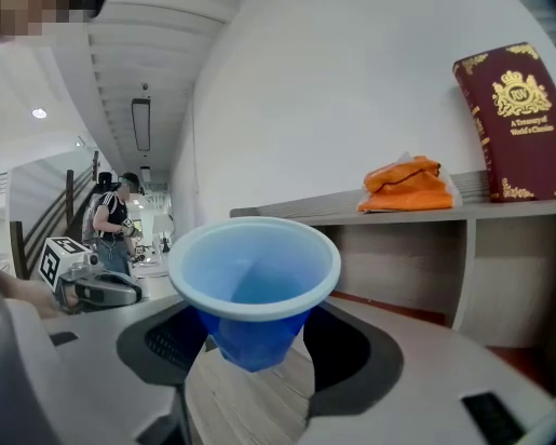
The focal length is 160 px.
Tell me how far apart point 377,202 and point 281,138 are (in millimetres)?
406

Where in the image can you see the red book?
(516, 124)

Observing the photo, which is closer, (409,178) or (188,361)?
(188,361)

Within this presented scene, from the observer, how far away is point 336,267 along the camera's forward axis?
0.217ft

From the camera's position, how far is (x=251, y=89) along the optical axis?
24.83 inches

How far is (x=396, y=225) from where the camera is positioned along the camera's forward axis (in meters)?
0.303

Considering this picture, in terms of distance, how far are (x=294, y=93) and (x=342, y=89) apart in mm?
184

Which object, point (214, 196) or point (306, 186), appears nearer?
point (306, 186)

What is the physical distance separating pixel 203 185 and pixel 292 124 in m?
1.073

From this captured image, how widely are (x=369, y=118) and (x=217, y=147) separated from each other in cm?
96.1

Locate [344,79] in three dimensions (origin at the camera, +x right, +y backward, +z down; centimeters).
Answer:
(17.9, -32.3, -36.1)

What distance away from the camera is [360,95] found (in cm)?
30.8

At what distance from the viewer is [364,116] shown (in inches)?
12.41

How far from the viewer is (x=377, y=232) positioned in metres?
0.338

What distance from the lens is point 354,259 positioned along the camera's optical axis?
386mm

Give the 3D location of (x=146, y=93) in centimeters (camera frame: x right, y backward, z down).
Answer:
(-155.8, -127.3, -158.1)

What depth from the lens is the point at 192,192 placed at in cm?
164.6

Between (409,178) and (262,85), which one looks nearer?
(409,178)
